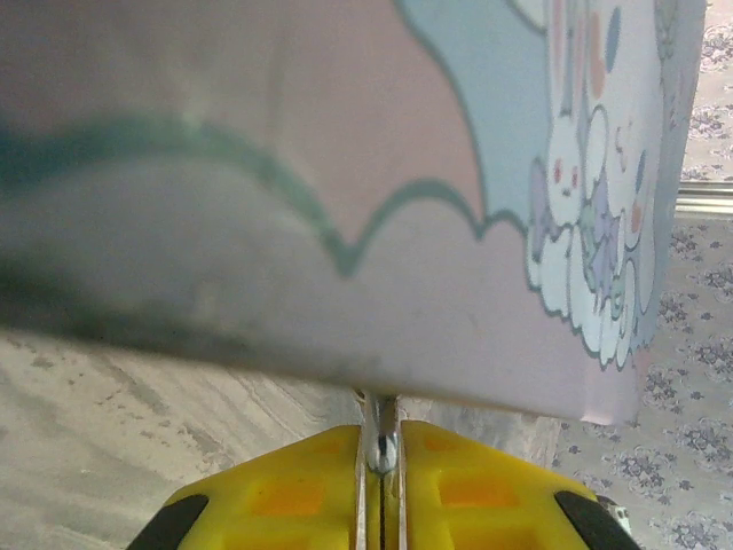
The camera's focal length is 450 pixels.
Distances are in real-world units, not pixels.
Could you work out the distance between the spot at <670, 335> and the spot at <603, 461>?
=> 7.9 inches
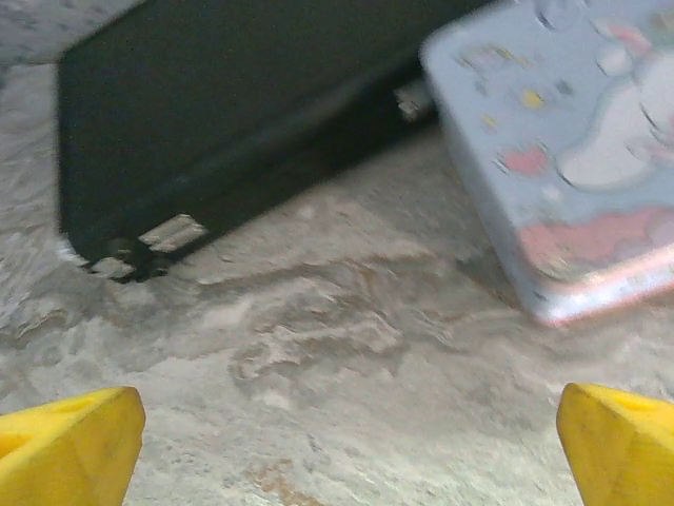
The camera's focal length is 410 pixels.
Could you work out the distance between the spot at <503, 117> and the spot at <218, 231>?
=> 7.2 inches
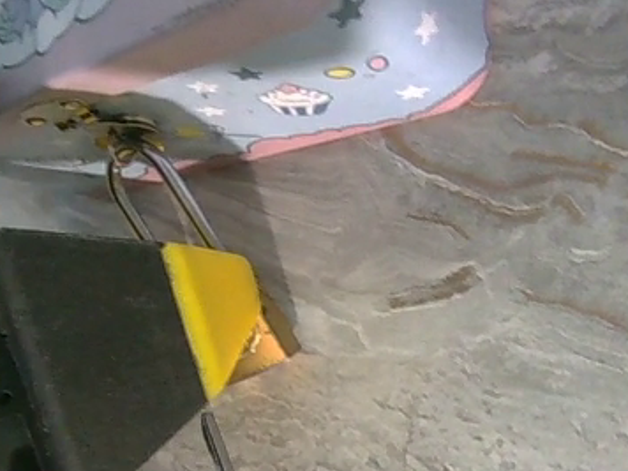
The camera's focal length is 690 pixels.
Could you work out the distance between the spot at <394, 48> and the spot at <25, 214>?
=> 8.4 inches
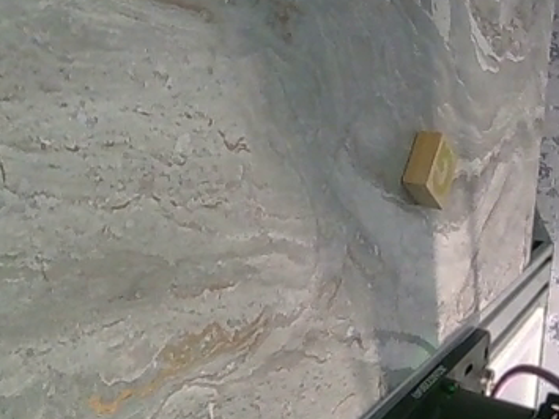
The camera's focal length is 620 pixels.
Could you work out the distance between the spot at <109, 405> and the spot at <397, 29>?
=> 8.1 inches
